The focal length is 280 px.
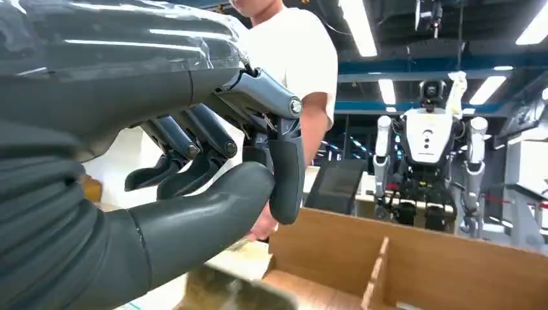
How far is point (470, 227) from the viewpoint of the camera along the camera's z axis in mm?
1745

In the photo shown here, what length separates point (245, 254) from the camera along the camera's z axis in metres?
0.52

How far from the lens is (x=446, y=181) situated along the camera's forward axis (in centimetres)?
182.3
